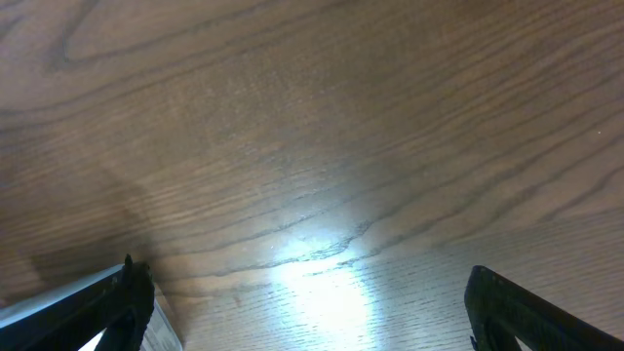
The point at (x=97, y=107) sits 10.4 inches from the camera.
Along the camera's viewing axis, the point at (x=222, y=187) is 10.4 inches out.
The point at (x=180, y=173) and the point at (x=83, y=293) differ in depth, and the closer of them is the point at (x=83, y=293).
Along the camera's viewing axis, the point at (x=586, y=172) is 8.7 inches out.
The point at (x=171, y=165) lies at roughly 10.5 inches from the camera.
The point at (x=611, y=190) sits 8.7 inches from the camera.
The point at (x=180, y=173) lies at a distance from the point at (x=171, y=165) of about 0.4 inches.
